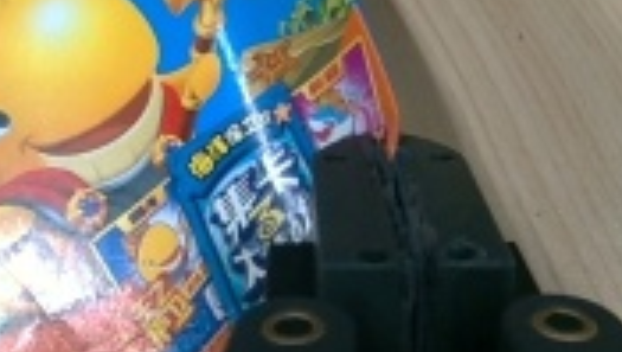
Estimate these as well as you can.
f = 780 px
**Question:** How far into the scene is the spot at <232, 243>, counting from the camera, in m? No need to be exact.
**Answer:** Looks like 0.12 m.

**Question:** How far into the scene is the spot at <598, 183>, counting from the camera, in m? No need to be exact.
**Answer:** Looks like 0.13 m.

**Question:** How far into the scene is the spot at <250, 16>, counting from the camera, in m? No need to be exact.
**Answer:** Looks like 0.14 m.

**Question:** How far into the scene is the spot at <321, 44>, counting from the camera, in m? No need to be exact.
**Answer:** Looks like 0.14 m.

